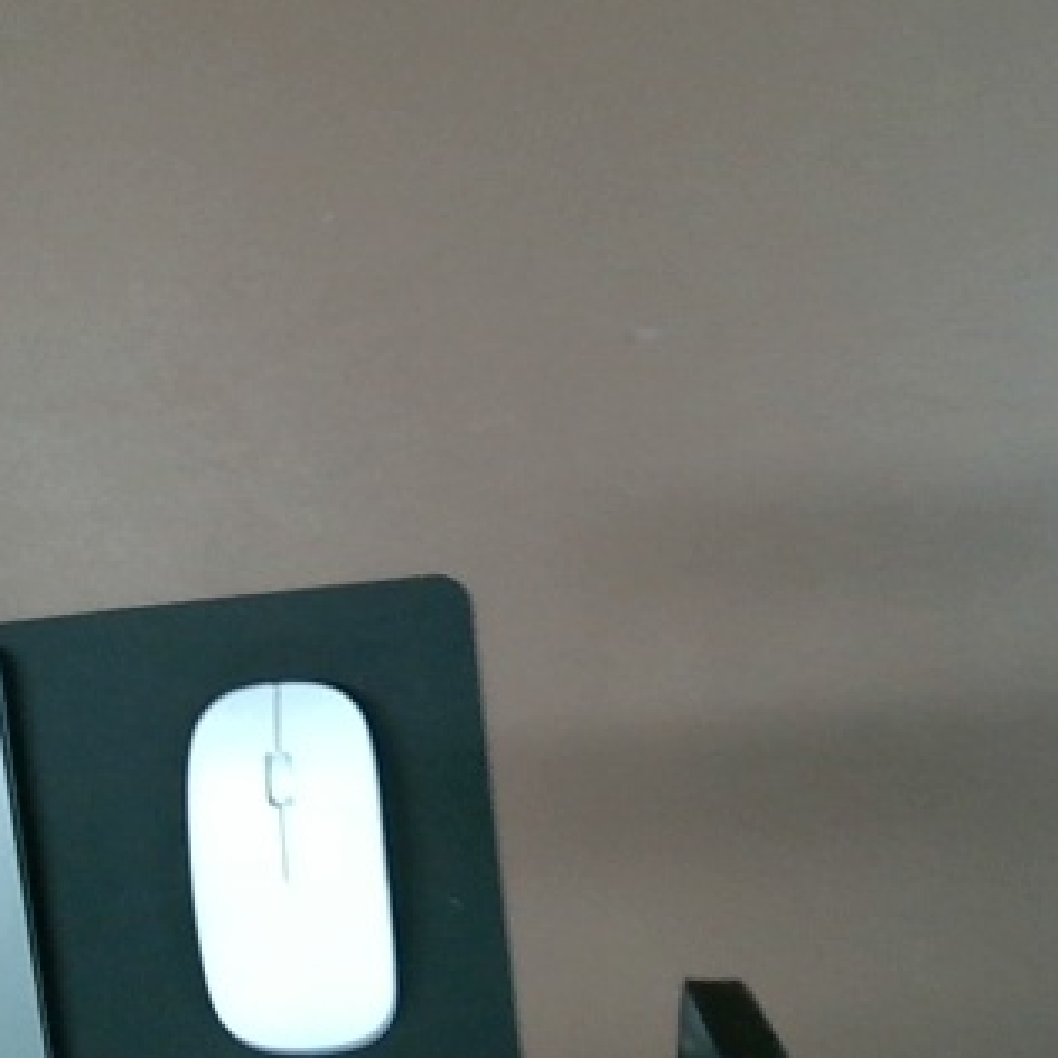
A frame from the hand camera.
the smooth white mouse - width ... 59 mm
the smooth white mouse estimated length ... 114 mm
